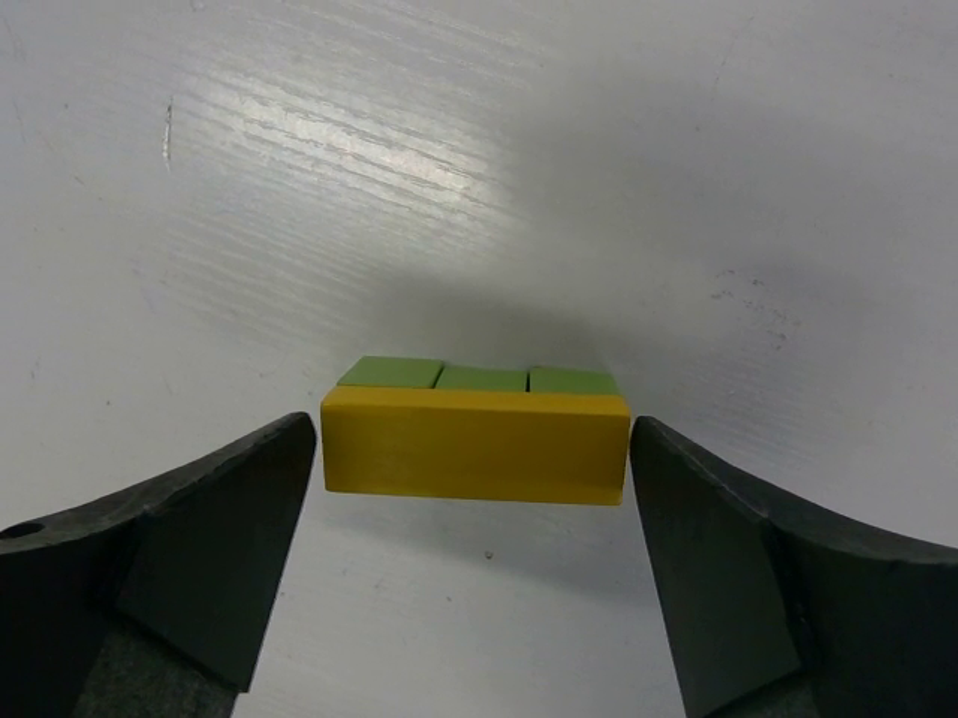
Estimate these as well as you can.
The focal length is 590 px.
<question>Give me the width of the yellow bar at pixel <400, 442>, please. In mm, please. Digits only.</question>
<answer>26</answer>
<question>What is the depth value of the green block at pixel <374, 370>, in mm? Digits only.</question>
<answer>167</answer>
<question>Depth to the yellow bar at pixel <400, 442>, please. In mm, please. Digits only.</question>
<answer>145</answer>
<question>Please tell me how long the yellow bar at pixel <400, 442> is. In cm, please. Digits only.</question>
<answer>7.5</answer>
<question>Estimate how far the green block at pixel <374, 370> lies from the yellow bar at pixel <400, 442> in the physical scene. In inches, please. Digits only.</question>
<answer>1.2</answer>
